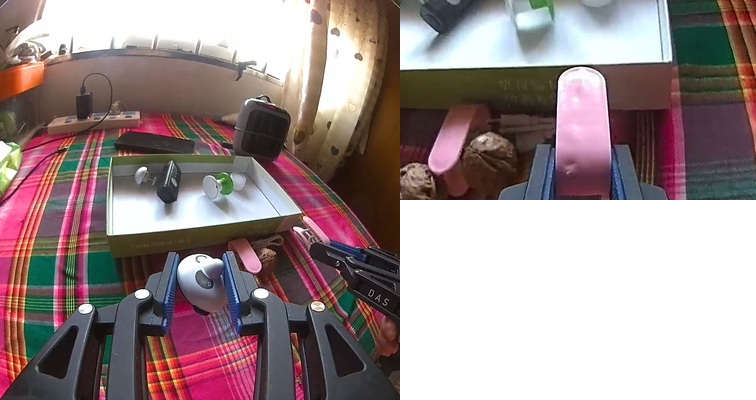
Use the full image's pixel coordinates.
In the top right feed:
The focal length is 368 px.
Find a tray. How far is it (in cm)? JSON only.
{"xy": [486, 85], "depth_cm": 19.0}
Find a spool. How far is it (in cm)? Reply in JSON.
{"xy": [530, 5], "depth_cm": 24.7}
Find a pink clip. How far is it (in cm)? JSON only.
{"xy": [582, 135], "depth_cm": 11.7}
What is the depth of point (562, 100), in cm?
12.7
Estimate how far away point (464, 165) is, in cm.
15.6
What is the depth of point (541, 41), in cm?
24.5
